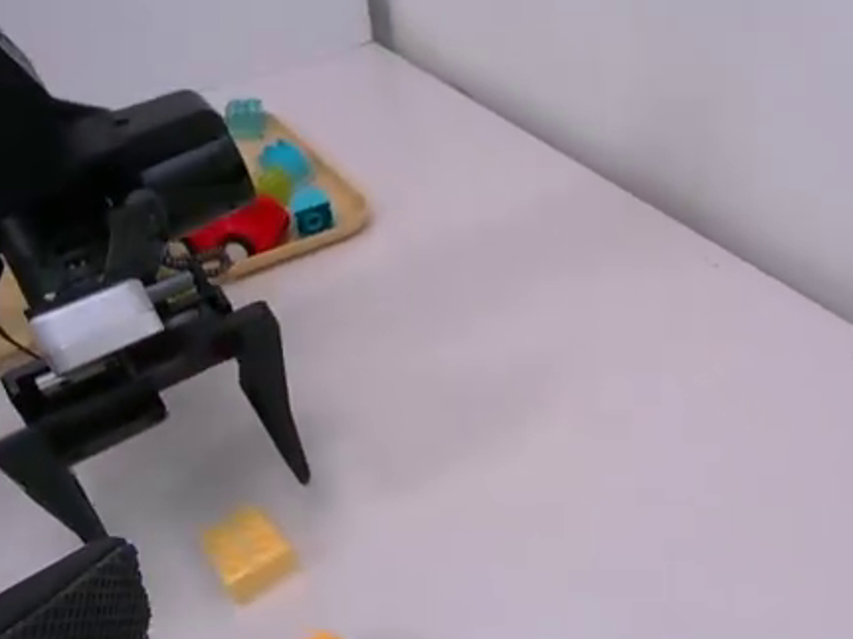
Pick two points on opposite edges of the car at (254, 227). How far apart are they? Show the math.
Physical size ≈ 6.2 cm
Endpoints: (213, 250), (286, 210)
Size in the image = √((286 − 213)² + (250 − 210)²) = 83 px
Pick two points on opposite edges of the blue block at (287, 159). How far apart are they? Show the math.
Physical size ≈ 4.3 cm
Endpoints: (263, 149), (311, 170)
Size in the image = √((311 − 263)² + (170 − 149)²) = 52 px
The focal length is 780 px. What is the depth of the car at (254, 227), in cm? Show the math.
Depth = focal length × physical size / size in the image = 780 × 6.2 / 83 = 58.3 cm
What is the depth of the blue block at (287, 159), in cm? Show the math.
Depth = focal length × physical size / size in the image = 780 × 4.3 / 52 = 64.5 cm
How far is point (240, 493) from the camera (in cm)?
41.7
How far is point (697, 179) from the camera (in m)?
0.62
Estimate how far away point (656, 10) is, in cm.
59.4
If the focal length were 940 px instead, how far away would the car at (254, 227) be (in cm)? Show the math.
Depth = focal length × physical size / size in the image = 940 × 6.2 / 83 = 70.2 cm
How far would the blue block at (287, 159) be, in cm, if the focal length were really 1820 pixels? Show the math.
Depth = focal length × physical size / size in the image = 1820 × 4.3 / 52 = 150.5 cm
